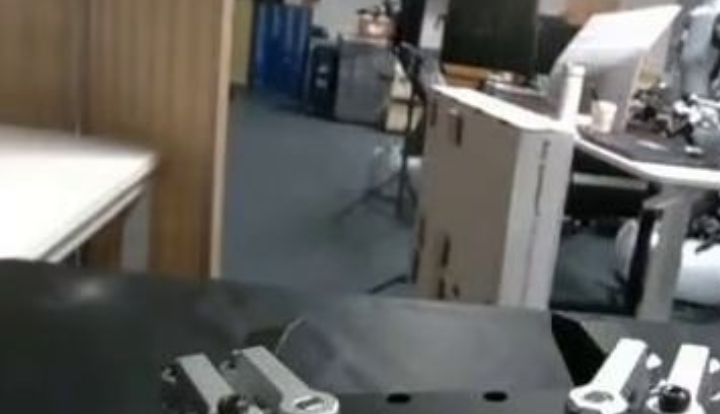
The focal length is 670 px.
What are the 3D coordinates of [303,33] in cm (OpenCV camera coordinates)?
(-56.9, -176.8, 677.3)

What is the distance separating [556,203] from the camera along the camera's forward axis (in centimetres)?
127.6

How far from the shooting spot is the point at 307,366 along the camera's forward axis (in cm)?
50.4

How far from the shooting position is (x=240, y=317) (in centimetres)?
56.8

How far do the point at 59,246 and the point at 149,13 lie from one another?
565 mm

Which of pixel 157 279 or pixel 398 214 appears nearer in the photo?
pixel 157 279

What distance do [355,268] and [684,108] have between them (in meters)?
1.532

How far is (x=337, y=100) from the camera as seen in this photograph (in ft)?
21.183

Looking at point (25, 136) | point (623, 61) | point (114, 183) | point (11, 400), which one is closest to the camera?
point (11, 400)

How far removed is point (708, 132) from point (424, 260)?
5.018 feet

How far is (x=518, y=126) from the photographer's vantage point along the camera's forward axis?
4.070ft

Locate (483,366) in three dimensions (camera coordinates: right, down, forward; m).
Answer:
(0.099, 0.126, 0.530)

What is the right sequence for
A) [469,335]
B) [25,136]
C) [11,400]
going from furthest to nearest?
[25,136], [469,335], [11,400]

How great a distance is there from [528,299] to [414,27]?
2.281 m

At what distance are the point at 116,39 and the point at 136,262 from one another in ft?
1.390

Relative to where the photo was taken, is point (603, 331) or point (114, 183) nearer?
point (603, 331)

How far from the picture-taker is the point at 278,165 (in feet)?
14.642

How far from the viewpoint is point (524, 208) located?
1264 millimetres

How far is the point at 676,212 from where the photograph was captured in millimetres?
1540

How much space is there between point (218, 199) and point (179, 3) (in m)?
0.328

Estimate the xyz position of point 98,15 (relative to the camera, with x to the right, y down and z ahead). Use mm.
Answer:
(-510, -375, 1320)

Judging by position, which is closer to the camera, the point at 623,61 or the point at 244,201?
the point at 623,61

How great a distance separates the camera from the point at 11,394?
0.436 m
